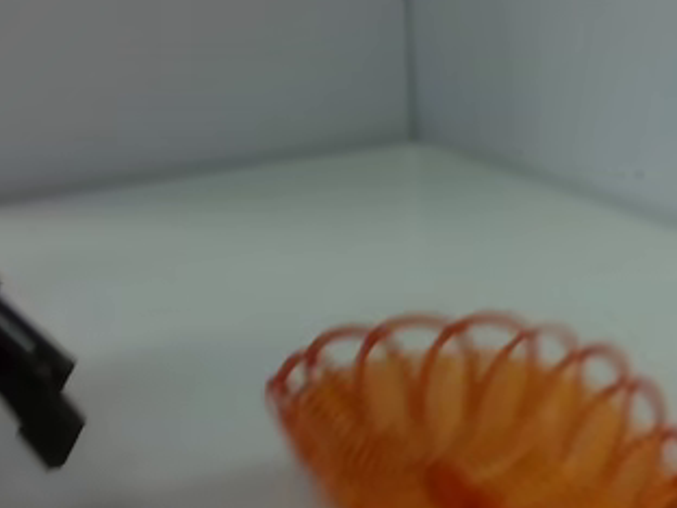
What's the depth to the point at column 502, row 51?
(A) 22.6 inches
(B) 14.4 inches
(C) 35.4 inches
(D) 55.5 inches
(C)

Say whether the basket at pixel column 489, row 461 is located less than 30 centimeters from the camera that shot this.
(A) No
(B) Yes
(A)

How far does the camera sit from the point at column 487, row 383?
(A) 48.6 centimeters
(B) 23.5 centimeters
(A)

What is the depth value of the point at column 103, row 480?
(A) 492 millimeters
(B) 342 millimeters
(A)

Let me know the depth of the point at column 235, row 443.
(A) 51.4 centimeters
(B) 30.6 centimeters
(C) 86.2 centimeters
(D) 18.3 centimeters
(A)

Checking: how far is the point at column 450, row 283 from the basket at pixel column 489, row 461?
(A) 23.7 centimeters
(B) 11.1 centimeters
(A)

